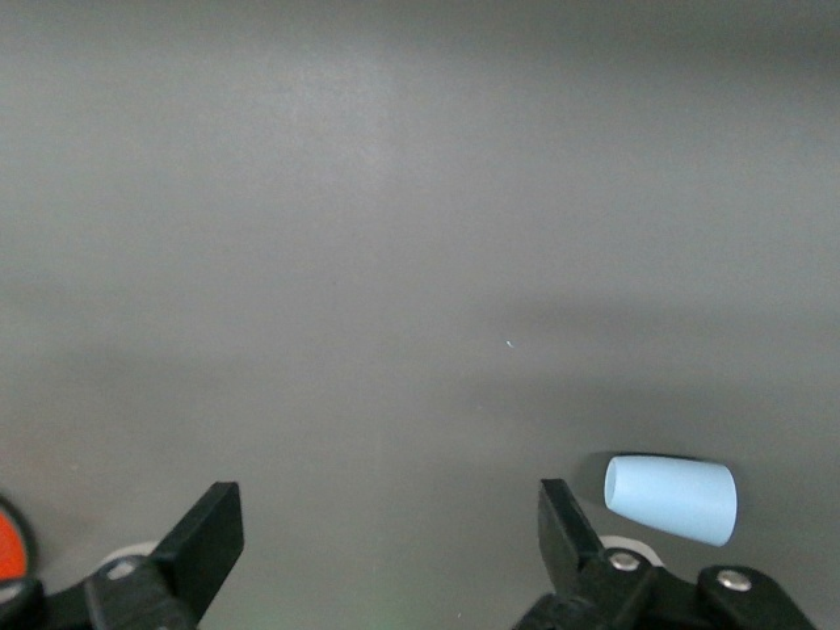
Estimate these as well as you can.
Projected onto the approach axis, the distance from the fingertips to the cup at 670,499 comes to 11.9 in.
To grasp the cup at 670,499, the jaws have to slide right.
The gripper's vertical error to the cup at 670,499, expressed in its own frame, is 5.2 in down.
